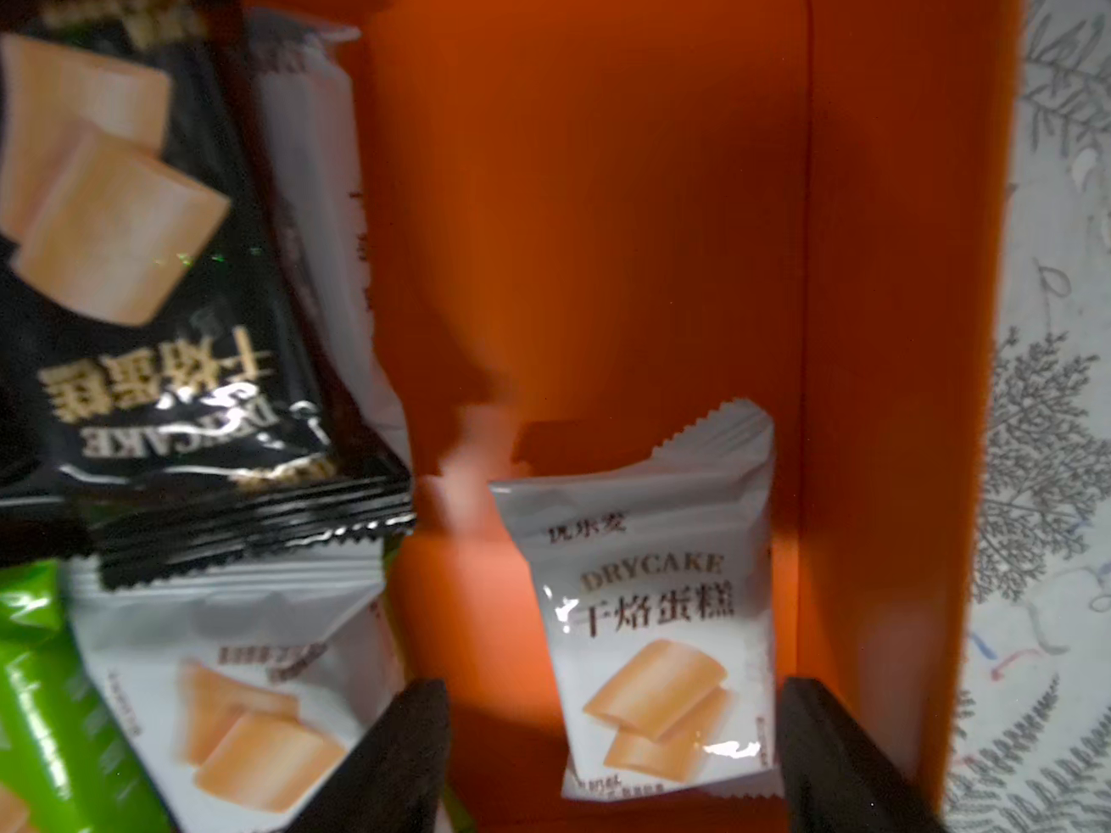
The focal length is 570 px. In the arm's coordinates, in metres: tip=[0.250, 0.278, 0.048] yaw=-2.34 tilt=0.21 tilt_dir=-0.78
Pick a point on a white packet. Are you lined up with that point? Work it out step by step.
White packet: pixel (653, 625)
Where the gripper would land: (616, 649)
Offset right in the picture ≈ 0.007 m
Offset up in the picture ≈ 0.006 m
Picture right, in the arm's axes = (cos(yaw), sin(yaw)) = (cos(-2.34), sin(-2.34)) = (-0.696, -0.718)
Picture up, in the arm's axes = (-sin(yaw), cos(yaw)) = (0.718, -0.696)
Move = offset right × picture right + offset up × picture up = 0.007 × (-0.696, -0.718) + 0.006 × (0.718, -0.696) = (-0.001, -0.009) m
New position = tip + move = (0.250, 0.278) + (-0.001, -0.009) = (0.249, 0.269) m
Distance to move = √((-0.001)² + (-0.009)²) = 0.009 m
Lined up (within 0.02 m)? 0.009 < 0.02, so yes
